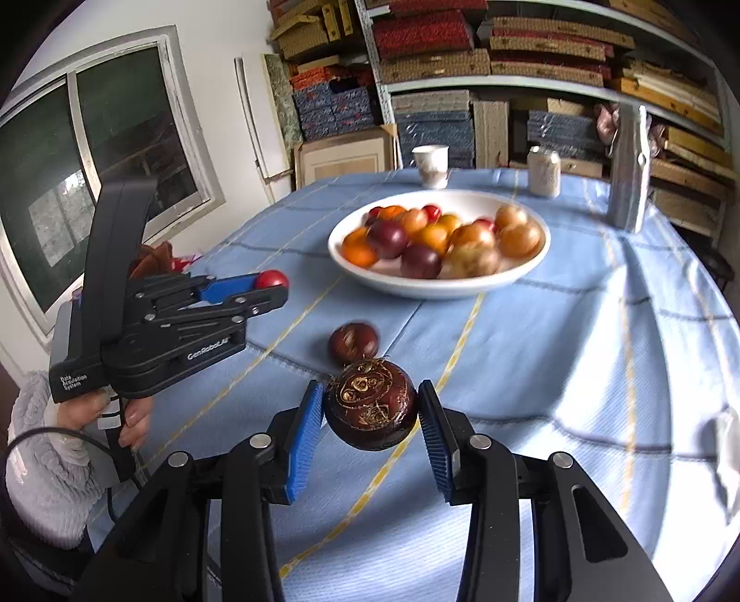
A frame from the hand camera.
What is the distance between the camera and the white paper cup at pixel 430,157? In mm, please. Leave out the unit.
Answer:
486
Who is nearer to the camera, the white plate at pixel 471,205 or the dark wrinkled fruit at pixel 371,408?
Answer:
dark wrinkled fruit
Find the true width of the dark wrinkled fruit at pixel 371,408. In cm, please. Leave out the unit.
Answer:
3.8
